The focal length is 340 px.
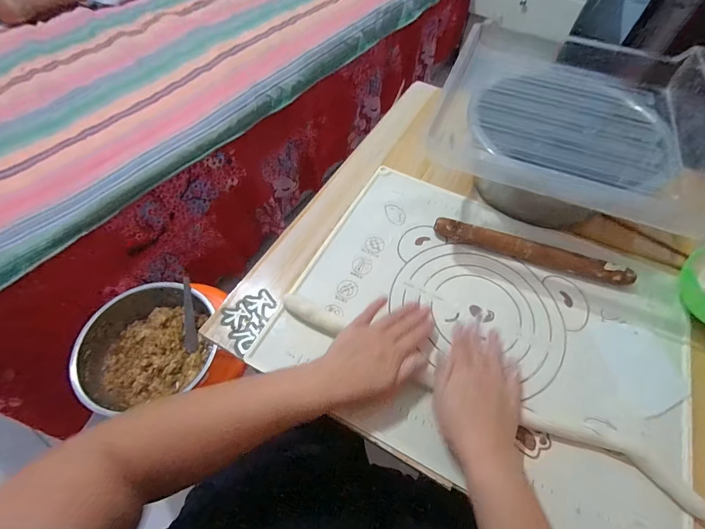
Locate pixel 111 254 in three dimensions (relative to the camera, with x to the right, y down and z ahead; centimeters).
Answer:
(-48.7, -2.0, 69.2)

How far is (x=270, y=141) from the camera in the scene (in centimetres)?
91.8

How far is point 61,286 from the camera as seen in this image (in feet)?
2.098

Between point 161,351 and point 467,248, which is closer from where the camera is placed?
point 467,248

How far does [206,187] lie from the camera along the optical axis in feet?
2.645

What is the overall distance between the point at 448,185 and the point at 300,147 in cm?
57.0

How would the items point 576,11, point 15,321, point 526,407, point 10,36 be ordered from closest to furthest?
1. point 526,407
2. point 15,321
3. point 10,36
4. point 576,11

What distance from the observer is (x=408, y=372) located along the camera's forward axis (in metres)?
0.380

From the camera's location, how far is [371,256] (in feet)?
1.688

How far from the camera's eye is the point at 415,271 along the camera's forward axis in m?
0.503

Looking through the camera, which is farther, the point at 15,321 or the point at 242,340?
the point at 15,321

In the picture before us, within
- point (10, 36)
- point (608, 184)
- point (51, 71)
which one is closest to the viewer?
point (608, 184)

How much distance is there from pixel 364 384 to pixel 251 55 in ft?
2.936

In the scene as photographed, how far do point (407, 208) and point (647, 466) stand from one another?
16.88 inches

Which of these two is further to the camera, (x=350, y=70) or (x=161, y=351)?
(x=350, y=70)

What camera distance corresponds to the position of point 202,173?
77.9cm

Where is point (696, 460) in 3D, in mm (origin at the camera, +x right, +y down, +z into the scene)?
(381, 217, 380)

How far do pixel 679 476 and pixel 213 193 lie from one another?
3.030 feet

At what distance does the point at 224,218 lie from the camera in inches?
35.51

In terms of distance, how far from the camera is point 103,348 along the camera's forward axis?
0.612 m

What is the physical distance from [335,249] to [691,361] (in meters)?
0.493

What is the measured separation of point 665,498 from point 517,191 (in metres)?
0.398

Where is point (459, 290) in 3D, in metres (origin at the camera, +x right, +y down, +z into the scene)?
(0.152, 0.037, 0.487)
